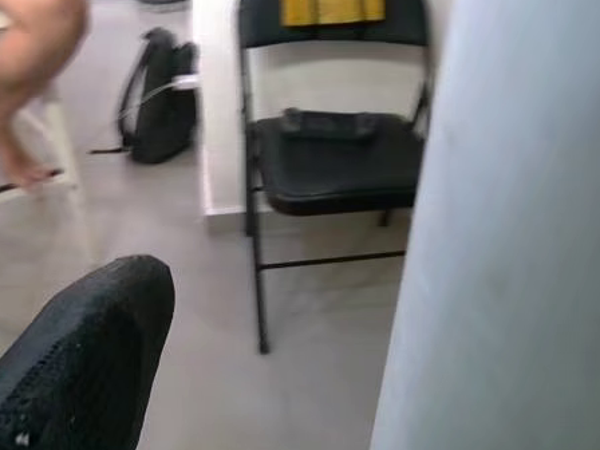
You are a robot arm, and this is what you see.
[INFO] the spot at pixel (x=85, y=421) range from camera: 3 inches
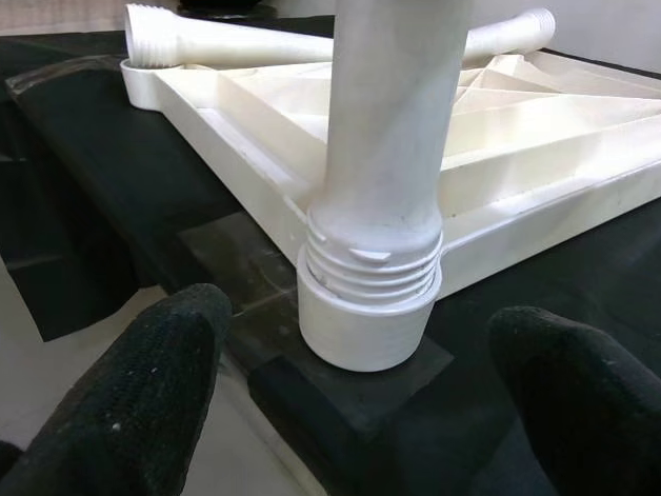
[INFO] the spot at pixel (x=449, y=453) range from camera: 6 inches
